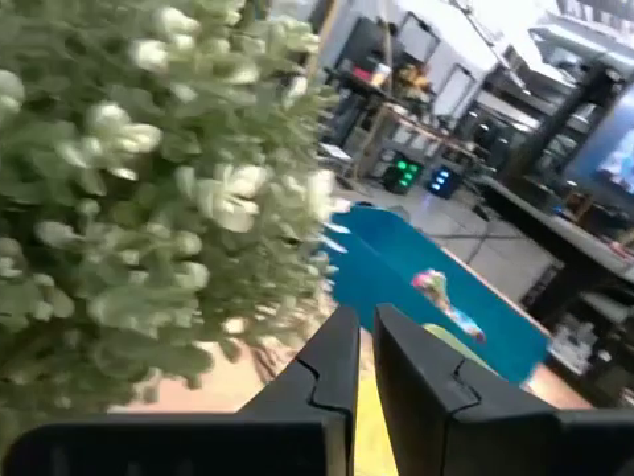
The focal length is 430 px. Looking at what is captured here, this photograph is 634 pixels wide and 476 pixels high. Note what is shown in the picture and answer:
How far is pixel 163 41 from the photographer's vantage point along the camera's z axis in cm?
8.8

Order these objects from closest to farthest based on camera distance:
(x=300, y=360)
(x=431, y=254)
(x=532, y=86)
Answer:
(x=300, y=360), (x=431, y=254), (x=532, y=86)

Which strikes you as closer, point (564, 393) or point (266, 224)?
point (266, 224)

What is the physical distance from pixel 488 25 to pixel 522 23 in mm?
387

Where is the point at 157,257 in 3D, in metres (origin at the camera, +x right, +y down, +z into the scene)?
(-0.033, 0.004, 0.089)

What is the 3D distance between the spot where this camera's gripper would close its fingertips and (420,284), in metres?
0.389

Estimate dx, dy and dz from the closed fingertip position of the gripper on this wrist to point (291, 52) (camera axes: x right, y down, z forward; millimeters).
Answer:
(-18, -71, 7)

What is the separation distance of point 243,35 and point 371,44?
5.029 m

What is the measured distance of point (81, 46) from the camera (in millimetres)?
86

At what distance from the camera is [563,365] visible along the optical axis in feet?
2.048

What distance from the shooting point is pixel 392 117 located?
520.0cm

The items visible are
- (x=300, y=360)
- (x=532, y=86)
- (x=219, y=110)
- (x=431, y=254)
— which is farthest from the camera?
(x=532, y=86)

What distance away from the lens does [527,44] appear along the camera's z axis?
488.6 cm

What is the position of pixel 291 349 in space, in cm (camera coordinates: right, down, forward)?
(-2.1, 8.9, 33.9)

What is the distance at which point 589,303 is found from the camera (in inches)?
36.02

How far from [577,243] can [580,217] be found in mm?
280

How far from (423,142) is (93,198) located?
5544mm

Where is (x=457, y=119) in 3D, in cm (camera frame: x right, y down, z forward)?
(173.6, -146.0, 525.5)

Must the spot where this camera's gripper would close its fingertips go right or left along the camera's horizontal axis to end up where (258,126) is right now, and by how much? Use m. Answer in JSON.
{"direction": "left", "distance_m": 0.026}

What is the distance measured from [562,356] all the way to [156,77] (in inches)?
28.18

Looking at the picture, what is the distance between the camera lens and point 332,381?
0.065 m

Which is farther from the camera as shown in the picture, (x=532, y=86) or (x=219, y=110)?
(x=532, y=86)

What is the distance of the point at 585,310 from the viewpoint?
3.035ft

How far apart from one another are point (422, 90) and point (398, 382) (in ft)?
18.400

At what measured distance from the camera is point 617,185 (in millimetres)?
1152

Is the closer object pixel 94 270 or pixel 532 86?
pixel 94 270

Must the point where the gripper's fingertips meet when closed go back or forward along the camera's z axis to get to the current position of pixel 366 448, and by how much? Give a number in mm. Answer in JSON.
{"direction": "forward", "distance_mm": 185}
